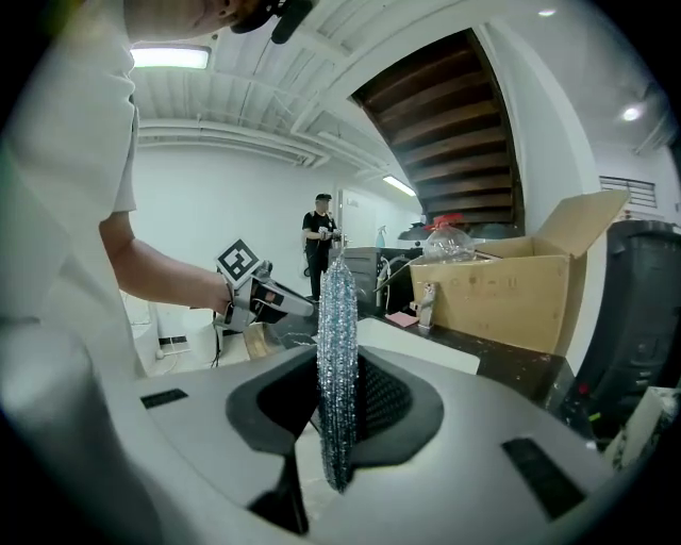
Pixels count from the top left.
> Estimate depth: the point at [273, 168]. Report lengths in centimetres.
It's roughly 207.8cm from the lens.
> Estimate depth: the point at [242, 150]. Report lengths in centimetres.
It's roughly 176.5cm from the lens.
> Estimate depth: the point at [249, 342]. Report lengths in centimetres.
It's roughly 165.1cm from the lens.
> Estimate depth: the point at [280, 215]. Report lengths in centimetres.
It's roughly 222.4cm from the lens.
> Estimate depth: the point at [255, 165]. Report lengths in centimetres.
It's roughly 191.8cm from the lens.
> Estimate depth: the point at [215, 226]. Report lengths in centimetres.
It's roughly 172.0cm from the lens.
